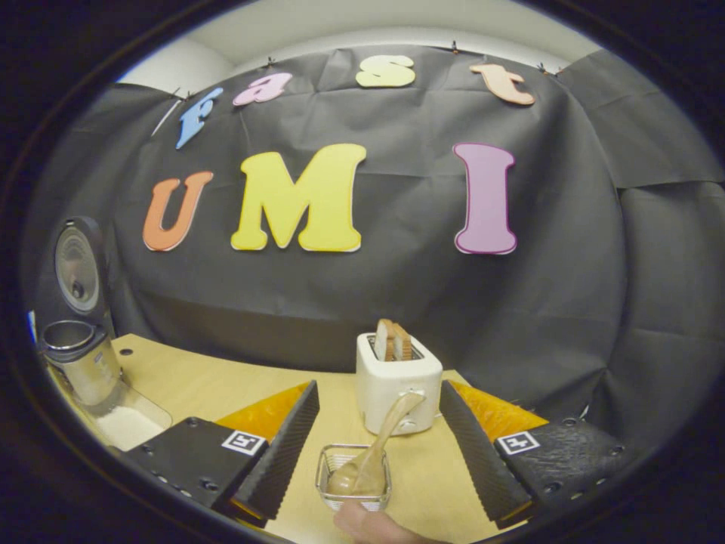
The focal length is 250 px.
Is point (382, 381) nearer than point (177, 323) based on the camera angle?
Yes

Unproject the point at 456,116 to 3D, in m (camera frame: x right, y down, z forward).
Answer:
(0.243, -0.489, 0.516)

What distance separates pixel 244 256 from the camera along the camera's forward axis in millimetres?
594

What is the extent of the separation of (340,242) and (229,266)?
313mm

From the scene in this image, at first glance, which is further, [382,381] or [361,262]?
[361,262]

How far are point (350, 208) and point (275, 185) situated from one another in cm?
22.5

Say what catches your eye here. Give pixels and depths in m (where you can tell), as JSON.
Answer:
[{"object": "white toaster", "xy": [397, 381], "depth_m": 0.309}, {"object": "wire chopstick holder", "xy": [353, 487]}]

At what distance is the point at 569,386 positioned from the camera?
41.2cm

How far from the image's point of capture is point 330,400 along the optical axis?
0.47 meters

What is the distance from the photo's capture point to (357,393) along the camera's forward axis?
0.45 meters

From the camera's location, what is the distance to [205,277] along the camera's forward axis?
23.80 inches

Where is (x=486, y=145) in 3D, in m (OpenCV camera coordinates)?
(0.294, -0.362, 0.481)

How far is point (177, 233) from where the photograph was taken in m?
0.62

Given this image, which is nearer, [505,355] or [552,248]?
[552,248]

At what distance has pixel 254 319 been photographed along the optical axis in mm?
586

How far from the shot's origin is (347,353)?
1.904ft

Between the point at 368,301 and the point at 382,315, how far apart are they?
1.89 inches

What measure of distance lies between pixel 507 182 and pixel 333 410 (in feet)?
2.25
